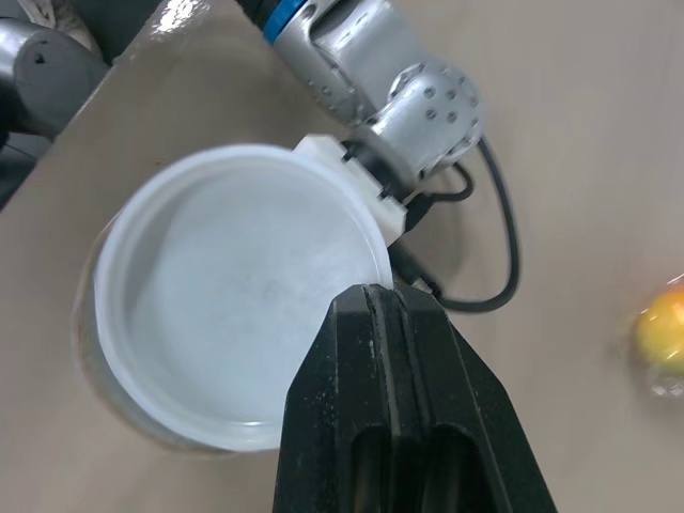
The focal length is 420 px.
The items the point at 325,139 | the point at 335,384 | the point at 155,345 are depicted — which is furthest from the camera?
the point at 325,139

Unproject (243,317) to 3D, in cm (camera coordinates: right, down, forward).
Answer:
(-2.6, 1.5, 11.0)

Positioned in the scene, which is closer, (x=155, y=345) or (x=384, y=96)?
(x=155, y=345)

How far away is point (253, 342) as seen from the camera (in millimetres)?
109

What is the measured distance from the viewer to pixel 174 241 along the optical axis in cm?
10.4

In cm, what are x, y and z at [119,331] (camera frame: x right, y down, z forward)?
(-5.2, 1.7, 9.6)

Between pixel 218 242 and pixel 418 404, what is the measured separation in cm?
6.8

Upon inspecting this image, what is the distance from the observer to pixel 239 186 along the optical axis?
0.340 feet

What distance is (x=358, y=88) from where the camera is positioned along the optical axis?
20.4 cm

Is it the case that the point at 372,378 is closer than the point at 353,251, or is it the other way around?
the point at 372,378

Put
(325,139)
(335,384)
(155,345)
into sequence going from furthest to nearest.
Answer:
(325,139) → (155,345) → (335,384)

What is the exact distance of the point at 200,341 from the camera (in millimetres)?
107

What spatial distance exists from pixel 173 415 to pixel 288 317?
0.035 meters

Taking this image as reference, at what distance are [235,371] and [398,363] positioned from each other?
57 mm

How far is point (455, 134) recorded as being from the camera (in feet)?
0.661

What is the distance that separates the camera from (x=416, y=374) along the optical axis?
63 mm

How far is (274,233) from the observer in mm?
109

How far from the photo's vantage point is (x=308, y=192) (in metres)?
0.105

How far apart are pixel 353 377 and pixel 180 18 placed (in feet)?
0.945

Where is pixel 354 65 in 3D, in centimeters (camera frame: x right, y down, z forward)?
(0.5, -9.3, 20.1)

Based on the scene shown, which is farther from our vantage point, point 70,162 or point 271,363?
point 70,162

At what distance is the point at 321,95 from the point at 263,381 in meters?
0.167

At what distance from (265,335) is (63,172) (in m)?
0.205
